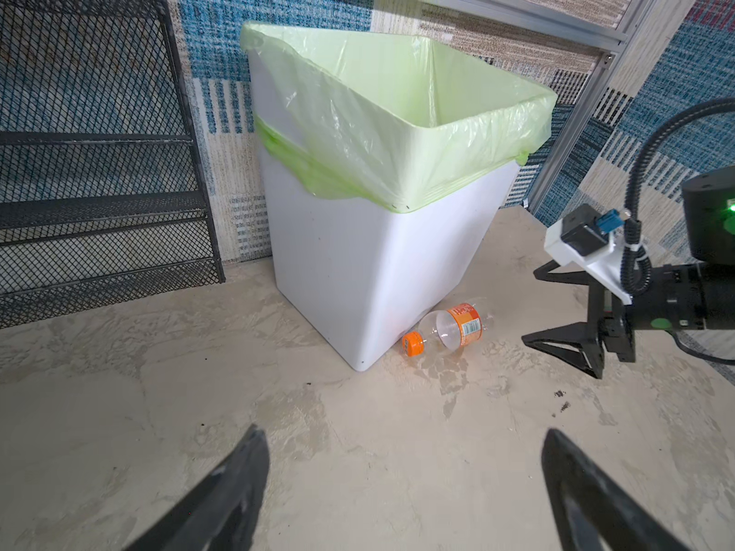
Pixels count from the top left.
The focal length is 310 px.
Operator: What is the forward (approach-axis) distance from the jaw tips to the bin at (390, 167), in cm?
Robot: about 16.5 centimeters
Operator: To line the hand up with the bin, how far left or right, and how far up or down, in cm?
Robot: left: 0.8 centimeters, then up: 4.8 centimeters
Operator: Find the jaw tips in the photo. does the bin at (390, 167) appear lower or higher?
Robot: higher
